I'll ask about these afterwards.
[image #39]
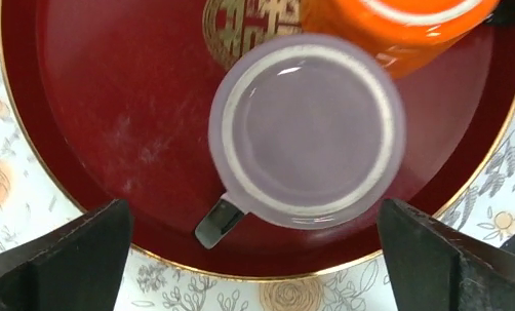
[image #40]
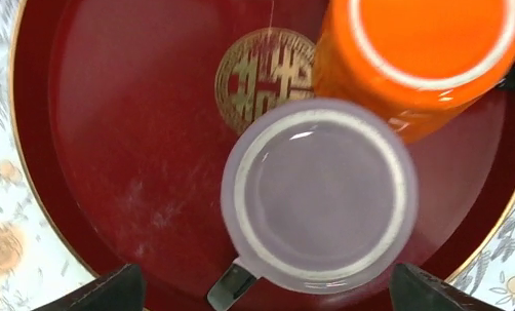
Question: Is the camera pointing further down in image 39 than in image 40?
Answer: Yes

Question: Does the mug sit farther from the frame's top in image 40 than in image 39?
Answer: Yes

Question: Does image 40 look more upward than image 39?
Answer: Yes

